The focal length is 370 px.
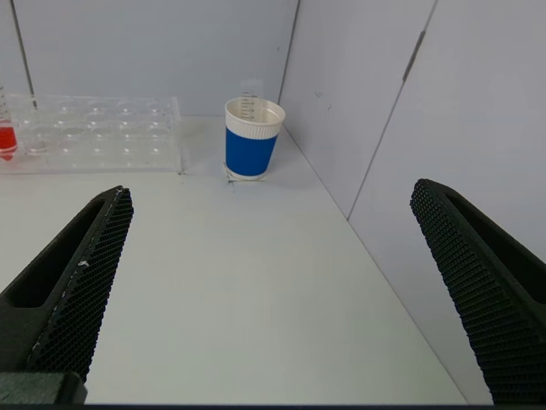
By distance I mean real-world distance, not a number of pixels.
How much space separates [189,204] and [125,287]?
135mm

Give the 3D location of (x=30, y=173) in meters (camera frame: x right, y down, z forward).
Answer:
(-0.292, -0.038, 0.422)

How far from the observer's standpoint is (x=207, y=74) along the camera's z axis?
60.3 cm

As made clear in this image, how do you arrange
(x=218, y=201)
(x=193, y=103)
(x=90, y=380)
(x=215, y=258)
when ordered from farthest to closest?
(x=193, y=103)
(x=218, y=201)
(x=215, y=258)
(x=90, y=380)

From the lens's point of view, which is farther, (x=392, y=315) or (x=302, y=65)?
(x=302, y=65)

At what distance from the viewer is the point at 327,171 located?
51.3 cm

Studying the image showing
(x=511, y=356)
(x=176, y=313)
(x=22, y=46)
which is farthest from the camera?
(x=22, y=46)

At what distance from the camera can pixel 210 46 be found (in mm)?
576

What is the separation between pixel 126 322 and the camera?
301 mm

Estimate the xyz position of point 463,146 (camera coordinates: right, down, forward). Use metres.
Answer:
(0.151, -0.047, 0.308)

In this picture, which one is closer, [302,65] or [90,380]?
[90,380]

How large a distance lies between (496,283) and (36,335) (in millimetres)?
97

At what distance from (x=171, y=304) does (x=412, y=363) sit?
0.217m

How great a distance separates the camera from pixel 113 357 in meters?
0.276

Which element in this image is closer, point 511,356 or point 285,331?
point 511,356

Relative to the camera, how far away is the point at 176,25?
541mm

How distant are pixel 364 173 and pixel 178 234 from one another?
0.220 meters

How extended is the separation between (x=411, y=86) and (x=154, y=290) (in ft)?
1.002

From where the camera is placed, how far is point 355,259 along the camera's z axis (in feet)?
1.373

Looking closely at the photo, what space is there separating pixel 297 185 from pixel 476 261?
0.420m

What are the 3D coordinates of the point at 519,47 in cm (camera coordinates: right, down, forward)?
(16.5, -10.6, 26.3)

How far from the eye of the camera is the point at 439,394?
0.311m

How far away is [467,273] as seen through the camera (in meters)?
0.098
